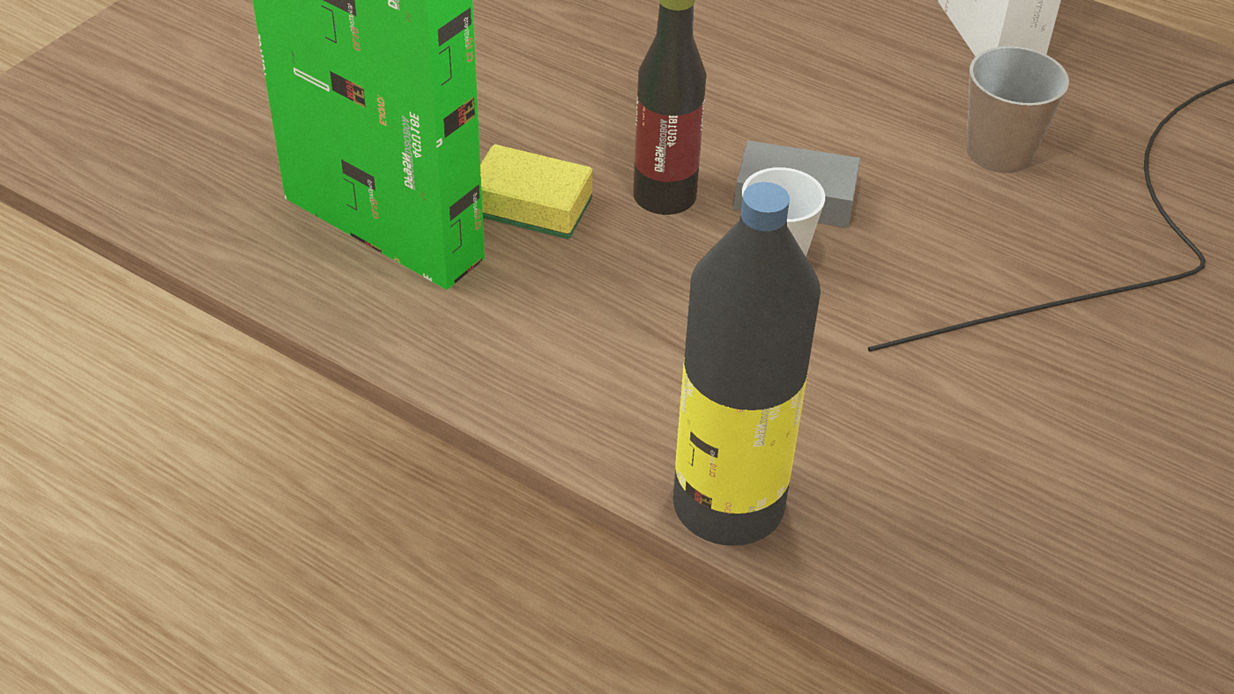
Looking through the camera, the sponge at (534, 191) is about 1.44 m away.
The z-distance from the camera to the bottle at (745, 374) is 1.07 m.
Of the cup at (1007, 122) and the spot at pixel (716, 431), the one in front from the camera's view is the spot at pixel (716, 431).
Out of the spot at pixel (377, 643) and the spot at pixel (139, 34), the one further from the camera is the spot at pixel (377, 643).
